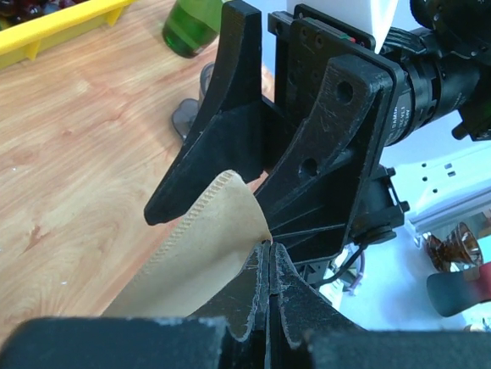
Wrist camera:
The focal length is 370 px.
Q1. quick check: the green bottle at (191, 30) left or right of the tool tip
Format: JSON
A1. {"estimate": "left"}

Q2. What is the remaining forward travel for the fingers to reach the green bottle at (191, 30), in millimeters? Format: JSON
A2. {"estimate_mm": 410}

